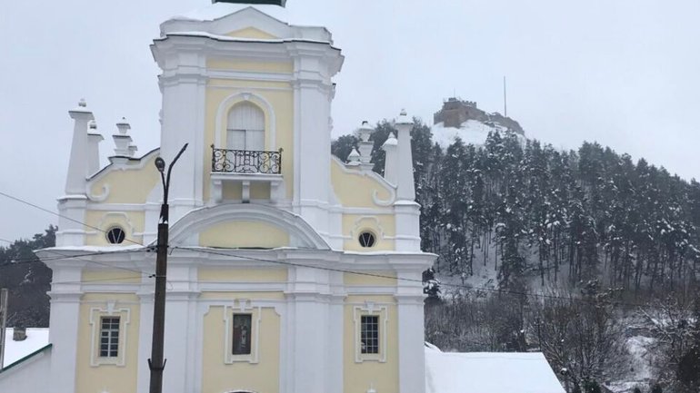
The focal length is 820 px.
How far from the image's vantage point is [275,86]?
2303 centimetres

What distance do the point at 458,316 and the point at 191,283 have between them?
51.3m

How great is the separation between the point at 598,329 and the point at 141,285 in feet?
98.0

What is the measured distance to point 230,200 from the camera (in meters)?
22.0

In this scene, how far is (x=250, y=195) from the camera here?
72.7 feet

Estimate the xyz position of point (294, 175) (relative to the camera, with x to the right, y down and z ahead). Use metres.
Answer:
(-1.53, -0.57, 22.52)

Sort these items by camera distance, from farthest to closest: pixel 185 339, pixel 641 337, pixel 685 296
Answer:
pixel 641 337 → pixel 685 296 → pixel 185 339

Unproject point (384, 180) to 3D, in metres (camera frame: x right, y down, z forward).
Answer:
(0.96, -0.46, 23.22)

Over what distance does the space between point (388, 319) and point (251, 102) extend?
713 centimetres

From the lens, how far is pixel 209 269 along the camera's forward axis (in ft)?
70.5

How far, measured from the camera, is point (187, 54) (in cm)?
2252

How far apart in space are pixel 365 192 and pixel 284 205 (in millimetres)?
2441

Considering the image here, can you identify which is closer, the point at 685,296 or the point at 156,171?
the point at 156,171

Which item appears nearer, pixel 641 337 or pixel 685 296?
pixel 685 296

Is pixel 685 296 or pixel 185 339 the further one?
pixel 685 296

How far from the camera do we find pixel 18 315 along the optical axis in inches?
2534

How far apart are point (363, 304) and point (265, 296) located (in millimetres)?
2744

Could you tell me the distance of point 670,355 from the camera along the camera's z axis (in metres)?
45.6

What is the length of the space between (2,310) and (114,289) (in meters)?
8.41

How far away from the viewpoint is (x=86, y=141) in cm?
2220

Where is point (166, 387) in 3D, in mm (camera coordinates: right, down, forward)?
(-4605, 4799, 20641)

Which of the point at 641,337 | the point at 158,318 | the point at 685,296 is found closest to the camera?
the point at 158,318

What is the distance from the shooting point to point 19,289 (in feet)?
232
